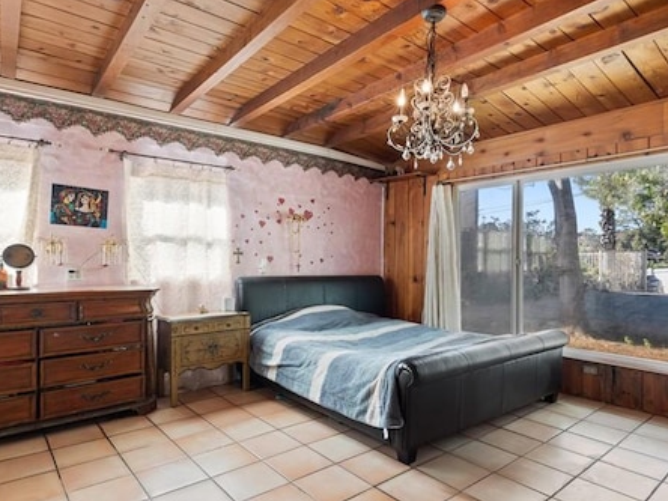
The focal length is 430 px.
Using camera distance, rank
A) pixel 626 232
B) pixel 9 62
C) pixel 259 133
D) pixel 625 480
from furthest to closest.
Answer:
pixel 259 133 → pixel 626 232 → pixel 9 62 → pixel 625 480

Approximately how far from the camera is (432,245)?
4.70m

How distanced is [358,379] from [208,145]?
8.78ft

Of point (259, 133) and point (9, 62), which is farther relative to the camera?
point (259, 133)

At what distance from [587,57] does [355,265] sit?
3.25 m

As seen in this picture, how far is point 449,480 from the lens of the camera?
2312 millimetres

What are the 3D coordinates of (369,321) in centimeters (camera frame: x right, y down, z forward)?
(37, 75, 442)

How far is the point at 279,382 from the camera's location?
3526 millimetres

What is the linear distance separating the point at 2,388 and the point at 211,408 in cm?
138

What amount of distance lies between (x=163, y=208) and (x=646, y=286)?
4212 mm

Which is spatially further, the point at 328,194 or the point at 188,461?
the point at 328,194

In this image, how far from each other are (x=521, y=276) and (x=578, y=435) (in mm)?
1729

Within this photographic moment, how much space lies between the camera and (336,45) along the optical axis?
2815mm

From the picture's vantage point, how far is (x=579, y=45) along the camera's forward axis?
2.65m

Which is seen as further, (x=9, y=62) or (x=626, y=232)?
(x=626, y=232)

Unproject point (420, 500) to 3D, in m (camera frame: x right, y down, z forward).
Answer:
(0.44, 1.28, 2.12)

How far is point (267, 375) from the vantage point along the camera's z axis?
369cm

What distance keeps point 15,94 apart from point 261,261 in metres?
2.35

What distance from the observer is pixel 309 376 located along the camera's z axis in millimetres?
3193

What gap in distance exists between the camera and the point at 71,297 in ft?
9.78

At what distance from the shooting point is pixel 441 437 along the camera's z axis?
2633 mm

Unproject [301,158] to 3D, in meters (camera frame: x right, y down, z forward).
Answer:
(-0.35, -1.01, 4.79)

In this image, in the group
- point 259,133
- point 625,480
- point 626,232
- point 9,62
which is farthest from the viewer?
point 259,133
